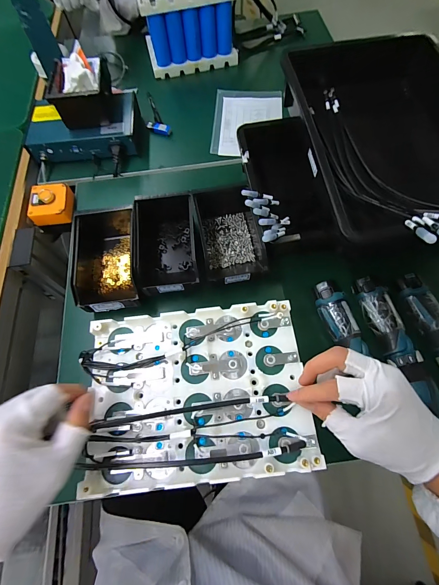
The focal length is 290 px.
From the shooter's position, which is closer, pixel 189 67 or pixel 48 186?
pixel 48 186

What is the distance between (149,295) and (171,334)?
17.9cm

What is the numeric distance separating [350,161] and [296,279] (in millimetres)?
231

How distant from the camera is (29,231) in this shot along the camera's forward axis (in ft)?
1.776

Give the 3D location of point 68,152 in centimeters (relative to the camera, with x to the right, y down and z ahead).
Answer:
(-33.3, -30.8, 63.0)

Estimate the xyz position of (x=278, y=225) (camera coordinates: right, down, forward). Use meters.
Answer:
(0.098, -0.111, 0.477)

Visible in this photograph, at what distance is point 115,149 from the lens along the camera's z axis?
2.023 feet

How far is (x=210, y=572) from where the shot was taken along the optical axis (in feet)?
1.113

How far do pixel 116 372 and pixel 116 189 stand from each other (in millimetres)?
447

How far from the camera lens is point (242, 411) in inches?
11.91

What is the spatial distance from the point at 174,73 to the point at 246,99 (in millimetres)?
229

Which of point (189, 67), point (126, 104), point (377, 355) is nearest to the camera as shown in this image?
point (377, 355)

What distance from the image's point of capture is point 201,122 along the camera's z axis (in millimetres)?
696

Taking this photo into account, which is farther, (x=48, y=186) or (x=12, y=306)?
(x=48, y=186)

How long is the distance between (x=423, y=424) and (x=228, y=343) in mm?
194

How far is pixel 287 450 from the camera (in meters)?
0.277

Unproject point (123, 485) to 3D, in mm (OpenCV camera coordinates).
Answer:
(-92, 186, 275)

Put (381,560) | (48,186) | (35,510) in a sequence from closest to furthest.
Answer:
(35,510) → (48,186) → (381,560)

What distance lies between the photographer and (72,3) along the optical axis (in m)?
0.607

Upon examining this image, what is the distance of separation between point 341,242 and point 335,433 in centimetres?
34.3

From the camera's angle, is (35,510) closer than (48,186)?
Yes

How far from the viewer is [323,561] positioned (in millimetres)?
405

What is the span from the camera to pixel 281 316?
340 mm
